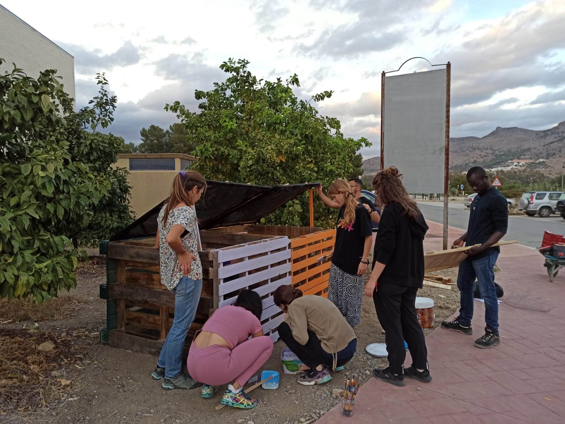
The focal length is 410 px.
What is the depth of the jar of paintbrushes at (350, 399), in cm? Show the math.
Edges: (352, 378), (346, 416)
Physical size ≈ 27.4 cm
Size in pixels = √((352 - 346)² + (416 - 378)²) = 38 px
Depth = focal length · physical size / size in pixels = 410 · 27.4 / 38 = 295.6 cm
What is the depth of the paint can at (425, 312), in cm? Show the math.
Edges: (424, 297), (424, 329)
Physical size ≈ 37.9 cm
Size in pixels = 329 - 297 = 32 px
Depth = focal length · physical size / size in pixels = 410 · 37.9 / 32 = 485.6 cm
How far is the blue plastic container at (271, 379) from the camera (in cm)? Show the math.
Edges: (270, 370), (270, 389)
Physical size ≈ 15.6 cm
Size in pixels = 389 - 370 = 19 px
Depth = focal length · physical size / size in pixels = 410 · 15.6 / 19 = 336.6 cm
